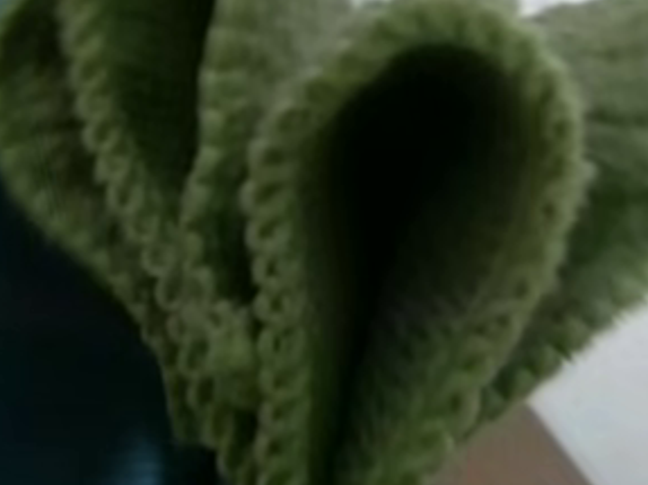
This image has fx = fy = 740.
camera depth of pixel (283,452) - 6.5cm
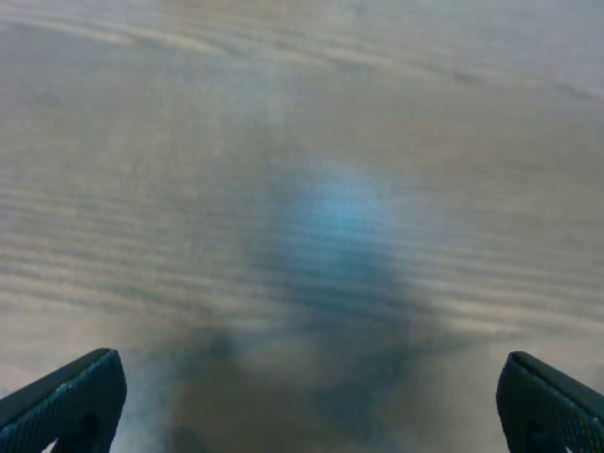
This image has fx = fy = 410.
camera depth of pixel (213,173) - 22.7cm
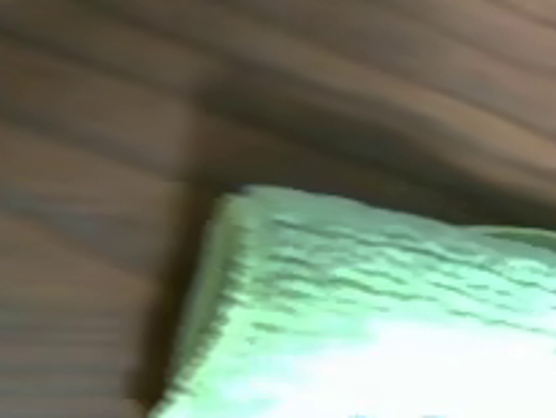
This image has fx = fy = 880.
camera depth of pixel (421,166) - 19.4cm
